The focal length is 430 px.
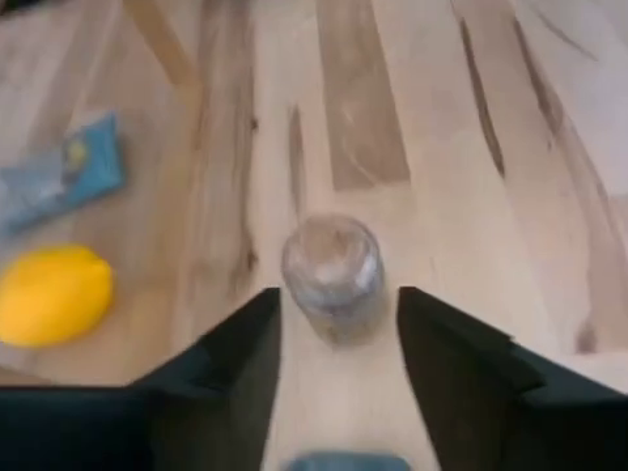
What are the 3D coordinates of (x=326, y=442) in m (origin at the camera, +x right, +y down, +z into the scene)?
(0.005, 0.082, 0.167)

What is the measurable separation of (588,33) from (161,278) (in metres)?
0.29

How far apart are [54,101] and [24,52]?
0.397 ft

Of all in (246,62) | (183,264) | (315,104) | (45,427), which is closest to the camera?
(45,427)

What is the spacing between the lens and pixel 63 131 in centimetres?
32.8

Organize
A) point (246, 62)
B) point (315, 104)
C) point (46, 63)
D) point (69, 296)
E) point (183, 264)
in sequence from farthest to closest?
point (46, 63)
point (246, 62)
point (315, 104)
point (183, 264)
point (69, 296)

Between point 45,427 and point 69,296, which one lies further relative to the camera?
point 69,296

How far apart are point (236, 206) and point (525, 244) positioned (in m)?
0.15

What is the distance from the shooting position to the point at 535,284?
0.601ft

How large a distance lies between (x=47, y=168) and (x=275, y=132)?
154mm

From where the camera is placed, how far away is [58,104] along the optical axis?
0.35 meters

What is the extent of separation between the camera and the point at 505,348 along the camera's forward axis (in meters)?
0.07

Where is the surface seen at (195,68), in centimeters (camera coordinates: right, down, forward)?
(-8.8, -12.3, 31.0)

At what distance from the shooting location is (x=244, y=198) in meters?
0.25

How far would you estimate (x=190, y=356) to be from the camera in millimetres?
69

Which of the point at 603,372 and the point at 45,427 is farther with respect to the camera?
the point at 603,372

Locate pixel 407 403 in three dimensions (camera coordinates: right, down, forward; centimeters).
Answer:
(3.7, 6.7, 16.8)

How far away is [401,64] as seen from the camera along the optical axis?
285mm

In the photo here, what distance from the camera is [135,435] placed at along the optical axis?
1.36 inches

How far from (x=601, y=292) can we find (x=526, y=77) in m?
0.14

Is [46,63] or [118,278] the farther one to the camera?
[46,63]

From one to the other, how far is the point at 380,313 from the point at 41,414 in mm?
167

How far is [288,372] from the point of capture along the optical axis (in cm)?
18.5
